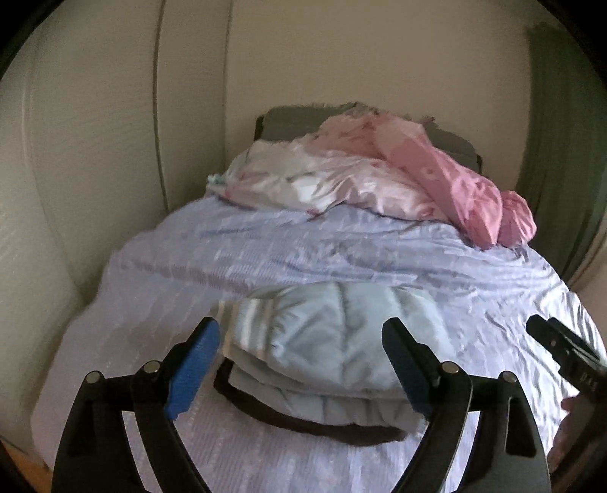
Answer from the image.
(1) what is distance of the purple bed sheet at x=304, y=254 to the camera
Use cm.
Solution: From the viewpoint of this photo, the purple bed sheet at x=304, y=254 is 54.6 centimetres away.
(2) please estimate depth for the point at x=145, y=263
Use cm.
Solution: The camera is separated from the point at x=145, y=263 by 49.9 centimetres.
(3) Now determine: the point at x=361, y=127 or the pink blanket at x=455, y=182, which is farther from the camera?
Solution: When the point at x=361, y=127 and the pink blanket at x=455, y=182 are compared by camera distance, the farther is the point at x=361, y=127.
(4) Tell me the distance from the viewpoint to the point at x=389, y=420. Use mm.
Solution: The point at x=389, y=420 sits 195 millimetres from the camera.
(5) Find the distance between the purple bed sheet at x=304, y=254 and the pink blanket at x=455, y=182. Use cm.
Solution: The distance from the purple bed sheet at x=304, y=254 to the pink blanket at x=455, y=182 is 55.9 centimetres.
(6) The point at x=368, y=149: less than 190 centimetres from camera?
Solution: Yep
